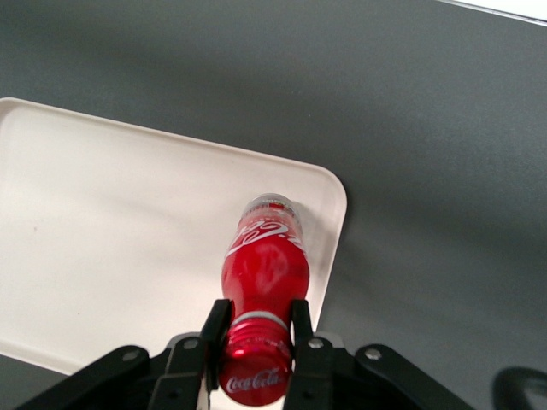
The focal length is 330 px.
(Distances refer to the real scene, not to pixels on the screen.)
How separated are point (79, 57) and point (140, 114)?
0.281ft

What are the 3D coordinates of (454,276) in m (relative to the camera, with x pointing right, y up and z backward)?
(0.161, -0.064, -0.297)

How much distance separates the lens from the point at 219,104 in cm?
31.0

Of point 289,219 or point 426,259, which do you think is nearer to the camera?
point 289,219

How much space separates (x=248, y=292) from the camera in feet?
0.473

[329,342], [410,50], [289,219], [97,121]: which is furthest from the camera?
[97,121]

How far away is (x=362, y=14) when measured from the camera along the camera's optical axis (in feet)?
0.964

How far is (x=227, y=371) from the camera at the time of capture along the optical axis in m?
0.113

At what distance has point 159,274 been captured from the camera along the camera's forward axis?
0.324 meters

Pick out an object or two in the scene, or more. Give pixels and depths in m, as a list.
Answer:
- coke bottle (264, 266): 0.156 m

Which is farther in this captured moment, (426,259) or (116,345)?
(116,345)

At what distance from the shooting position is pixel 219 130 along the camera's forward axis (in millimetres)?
311

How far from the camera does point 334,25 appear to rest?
296mm

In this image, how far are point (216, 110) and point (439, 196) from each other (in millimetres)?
220

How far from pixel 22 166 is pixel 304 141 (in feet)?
0.947

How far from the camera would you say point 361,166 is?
0.985ft

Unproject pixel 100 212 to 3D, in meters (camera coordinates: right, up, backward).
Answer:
(-0.177, -0.007, -0.327)
